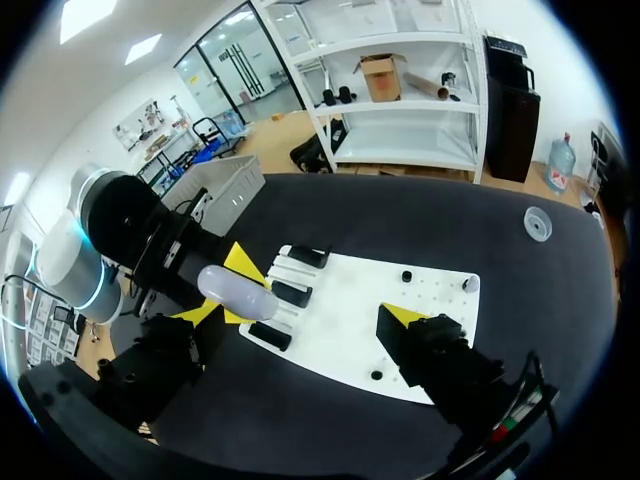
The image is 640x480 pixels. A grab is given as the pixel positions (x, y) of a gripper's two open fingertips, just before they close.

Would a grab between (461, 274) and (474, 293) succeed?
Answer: Yes

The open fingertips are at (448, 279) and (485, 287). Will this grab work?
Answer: No

